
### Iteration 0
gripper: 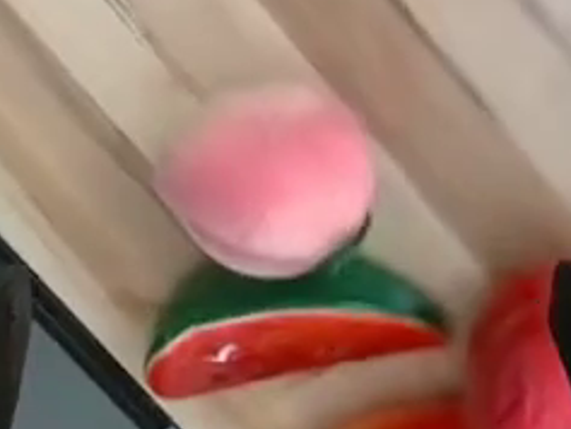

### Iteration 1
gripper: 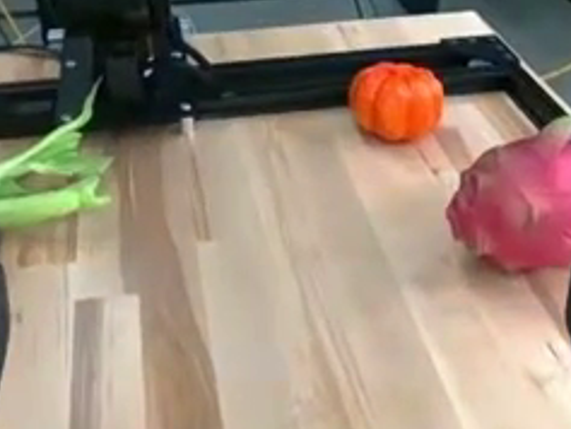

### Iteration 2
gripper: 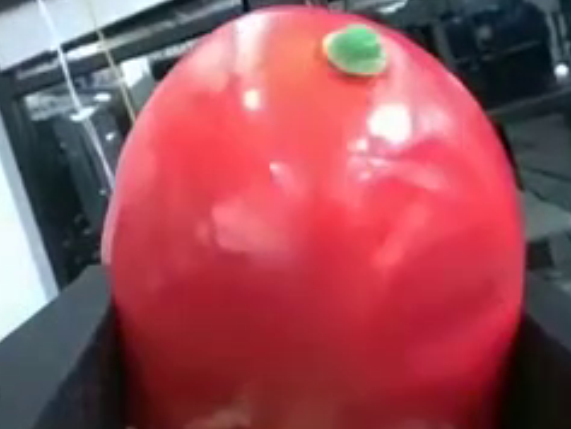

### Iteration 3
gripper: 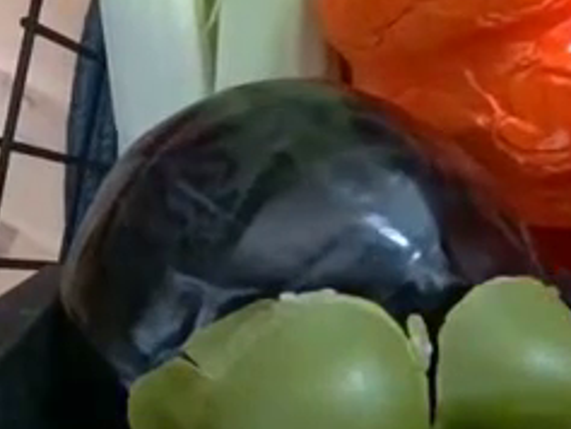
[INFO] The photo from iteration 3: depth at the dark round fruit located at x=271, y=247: 8 cm.
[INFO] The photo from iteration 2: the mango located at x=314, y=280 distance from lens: 8 cm.
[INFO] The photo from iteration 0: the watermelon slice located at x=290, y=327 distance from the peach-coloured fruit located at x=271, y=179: 9 cm.
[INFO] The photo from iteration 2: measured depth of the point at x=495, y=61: 355 cm.
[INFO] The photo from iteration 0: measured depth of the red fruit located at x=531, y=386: 30 cm.
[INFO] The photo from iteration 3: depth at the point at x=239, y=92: 9 cm.
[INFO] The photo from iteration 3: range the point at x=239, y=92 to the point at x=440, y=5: 3 cm.
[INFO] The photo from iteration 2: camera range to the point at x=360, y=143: 8 cm.
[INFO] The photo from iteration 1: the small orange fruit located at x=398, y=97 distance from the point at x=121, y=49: 24 cm.
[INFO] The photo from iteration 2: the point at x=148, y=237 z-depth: 8 cm.
